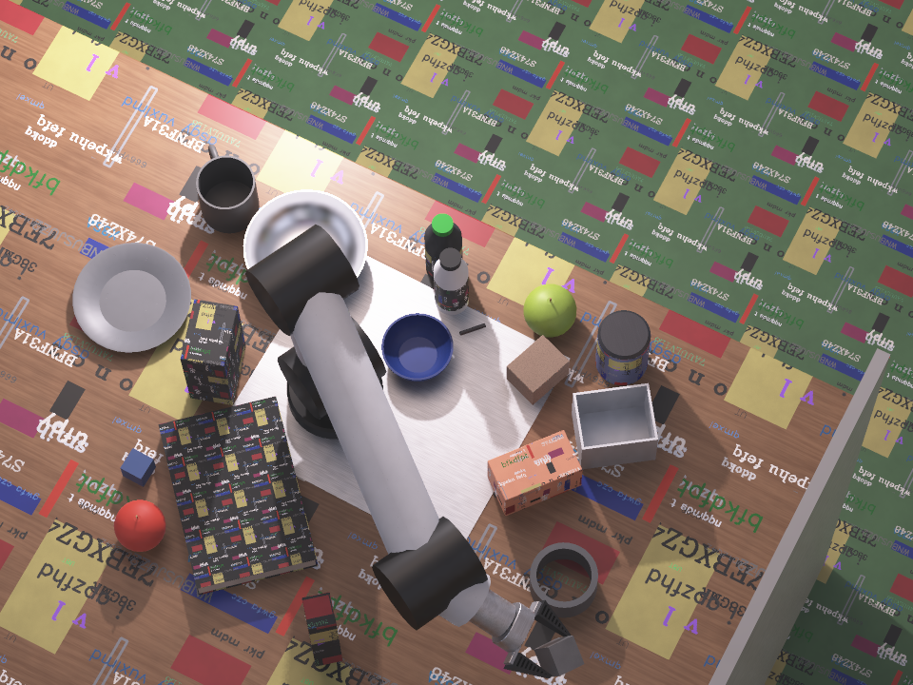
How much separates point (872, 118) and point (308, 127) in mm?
979

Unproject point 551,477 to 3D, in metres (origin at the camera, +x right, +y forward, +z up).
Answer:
(0.131, 4.352, -0.186)

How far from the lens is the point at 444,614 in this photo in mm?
4111

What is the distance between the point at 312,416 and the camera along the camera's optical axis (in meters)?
4.425

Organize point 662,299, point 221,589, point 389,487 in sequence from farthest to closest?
point 662,299 > point 221,589 > point 389,487

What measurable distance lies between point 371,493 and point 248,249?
559 millimetres

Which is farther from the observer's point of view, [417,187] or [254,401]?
[417,187]

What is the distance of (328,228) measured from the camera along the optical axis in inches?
179.53

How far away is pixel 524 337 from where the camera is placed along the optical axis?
177.26 inches

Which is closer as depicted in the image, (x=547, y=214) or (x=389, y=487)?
(x=389, y=487)

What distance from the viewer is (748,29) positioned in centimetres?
553.8

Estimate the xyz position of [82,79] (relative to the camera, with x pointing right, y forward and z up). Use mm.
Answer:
(-554, 4663, 389)

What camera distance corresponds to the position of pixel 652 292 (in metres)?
5.357

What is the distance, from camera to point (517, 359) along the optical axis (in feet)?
14.558

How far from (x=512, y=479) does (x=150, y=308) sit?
23.35 inches

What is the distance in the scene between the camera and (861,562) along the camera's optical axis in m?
5.176

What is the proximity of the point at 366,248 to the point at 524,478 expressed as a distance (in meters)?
0.420
